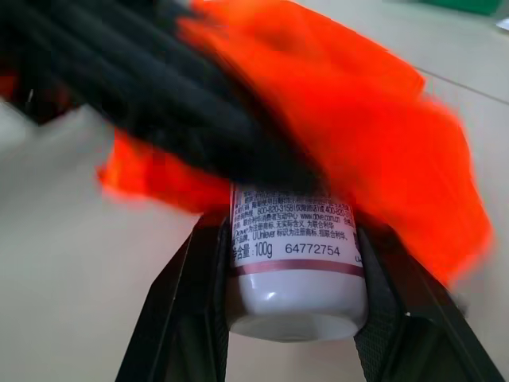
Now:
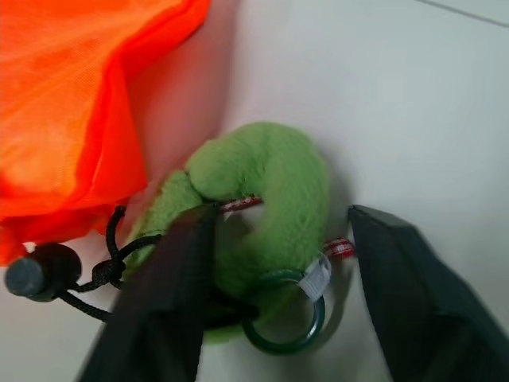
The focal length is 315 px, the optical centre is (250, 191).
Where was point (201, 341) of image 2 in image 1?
on the gripper
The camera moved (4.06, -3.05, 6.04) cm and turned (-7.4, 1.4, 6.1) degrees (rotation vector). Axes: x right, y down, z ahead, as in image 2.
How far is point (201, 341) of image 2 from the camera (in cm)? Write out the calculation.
Match in image 1: it moves with the camera, so can't triangulate
Estimated depth ~ 7.4 cm
